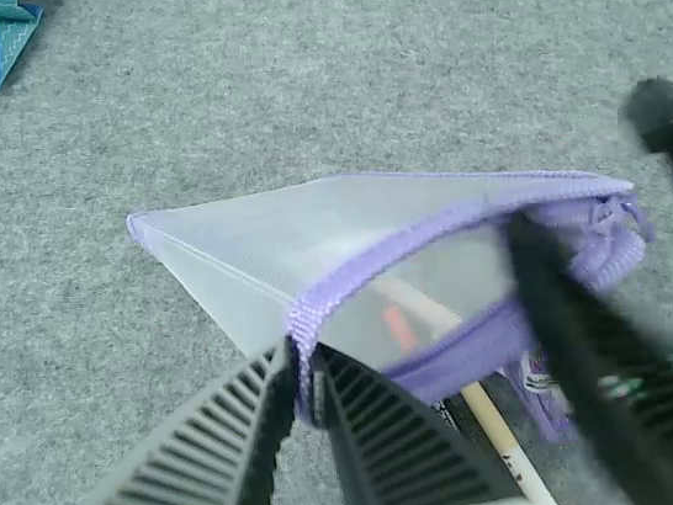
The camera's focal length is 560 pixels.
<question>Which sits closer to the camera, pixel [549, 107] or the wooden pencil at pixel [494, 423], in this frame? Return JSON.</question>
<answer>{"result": "wooden pencil at pixel [494, 423]"}</answer>
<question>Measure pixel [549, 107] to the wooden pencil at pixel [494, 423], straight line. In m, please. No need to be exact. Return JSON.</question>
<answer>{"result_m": 0.22}</answer>
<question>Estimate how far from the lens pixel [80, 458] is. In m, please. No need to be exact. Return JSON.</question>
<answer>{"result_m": 0.26}</answer>
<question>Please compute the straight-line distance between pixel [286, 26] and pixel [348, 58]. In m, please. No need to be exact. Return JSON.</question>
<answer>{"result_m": 0.05}</answer>
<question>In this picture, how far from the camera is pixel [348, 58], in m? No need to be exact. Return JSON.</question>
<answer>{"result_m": 0.39}</answer>
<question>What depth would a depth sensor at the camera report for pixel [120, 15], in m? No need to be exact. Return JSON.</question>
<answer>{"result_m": 0.41}</answer>
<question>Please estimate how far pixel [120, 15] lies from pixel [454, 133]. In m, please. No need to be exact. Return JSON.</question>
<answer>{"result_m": 0.26}</answer>
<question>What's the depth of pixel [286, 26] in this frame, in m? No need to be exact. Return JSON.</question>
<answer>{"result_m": 0.41}</answer>
